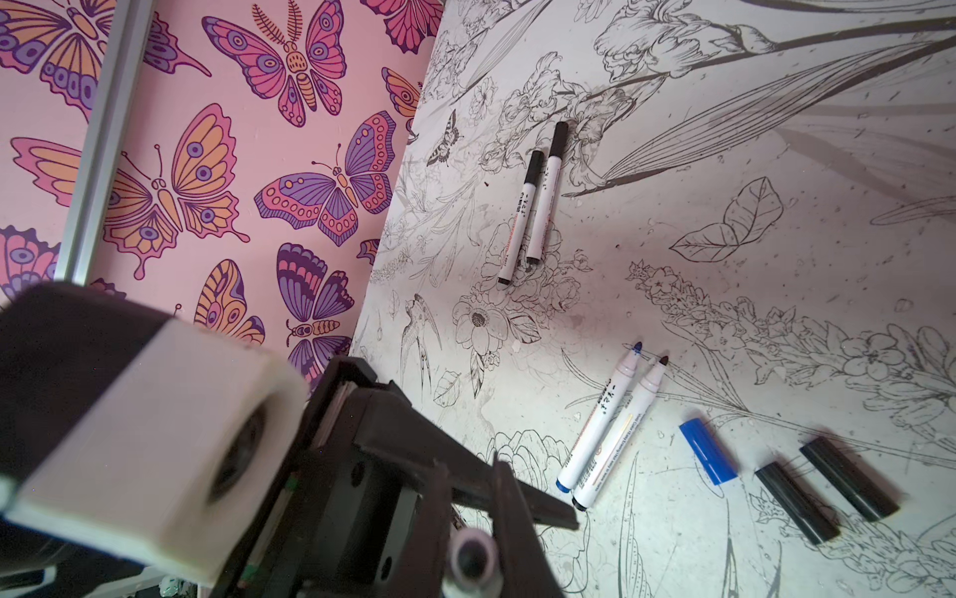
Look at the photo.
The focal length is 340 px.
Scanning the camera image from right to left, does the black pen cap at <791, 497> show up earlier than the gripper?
Yes
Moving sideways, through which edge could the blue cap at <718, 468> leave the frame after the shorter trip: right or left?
Right
